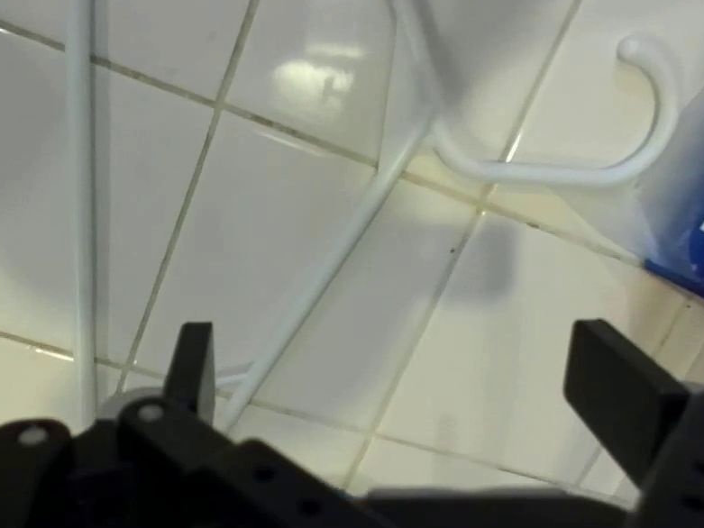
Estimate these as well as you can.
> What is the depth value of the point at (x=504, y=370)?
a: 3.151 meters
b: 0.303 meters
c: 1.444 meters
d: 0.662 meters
b: 0.303 meters
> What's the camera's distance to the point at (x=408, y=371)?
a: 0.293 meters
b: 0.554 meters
a: 0.293 meters
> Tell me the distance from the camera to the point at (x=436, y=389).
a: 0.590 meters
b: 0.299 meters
b: 0.299 meters
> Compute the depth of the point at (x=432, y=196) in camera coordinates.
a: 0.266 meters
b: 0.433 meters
a: 0.266 meters
